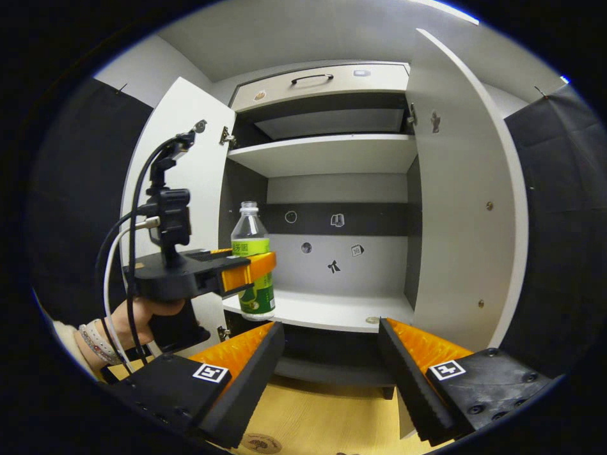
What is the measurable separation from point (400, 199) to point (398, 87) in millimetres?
382

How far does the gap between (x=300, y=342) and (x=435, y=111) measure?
795mm

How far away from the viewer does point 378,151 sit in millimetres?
447

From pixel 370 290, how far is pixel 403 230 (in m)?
0.237

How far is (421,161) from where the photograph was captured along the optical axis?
33.1 centimetres

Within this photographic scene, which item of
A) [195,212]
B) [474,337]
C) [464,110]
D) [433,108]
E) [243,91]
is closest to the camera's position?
[474,337]

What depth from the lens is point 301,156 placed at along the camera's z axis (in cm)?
51.8

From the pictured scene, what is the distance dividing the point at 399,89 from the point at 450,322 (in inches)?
21.75

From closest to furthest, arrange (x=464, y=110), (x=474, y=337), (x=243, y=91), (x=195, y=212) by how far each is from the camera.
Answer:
(x=474, y=337) < (x=464, y=110) < (x=195, y=212) < (x=243, y=91)

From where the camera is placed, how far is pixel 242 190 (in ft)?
1.906

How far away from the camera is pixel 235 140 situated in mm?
505

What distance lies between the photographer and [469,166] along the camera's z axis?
154mm

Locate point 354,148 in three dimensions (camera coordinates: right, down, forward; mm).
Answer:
(116, -215, 447)

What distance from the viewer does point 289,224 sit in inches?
26.94

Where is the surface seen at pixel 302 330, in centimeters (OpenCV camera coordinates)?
(-1.3, 44.9, 70.5)

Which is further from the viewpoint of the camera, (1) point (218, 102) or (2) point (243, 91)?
(2) point (243, 91)

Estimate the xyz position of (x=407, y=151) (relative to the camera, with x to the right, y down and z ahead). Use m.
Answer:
(0.243, -0.212, 0.417)

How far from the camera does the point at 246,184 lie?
0.601m

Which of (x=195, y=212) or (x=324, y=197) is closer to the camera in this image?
(x=195, y=212)

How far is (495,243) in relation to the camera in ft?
0.369

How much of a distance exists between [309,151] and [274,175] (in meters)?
0.237

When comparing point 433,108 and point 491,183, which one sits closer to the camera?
point 491,183

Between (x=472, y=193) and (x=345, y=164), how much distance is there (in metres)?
0.439
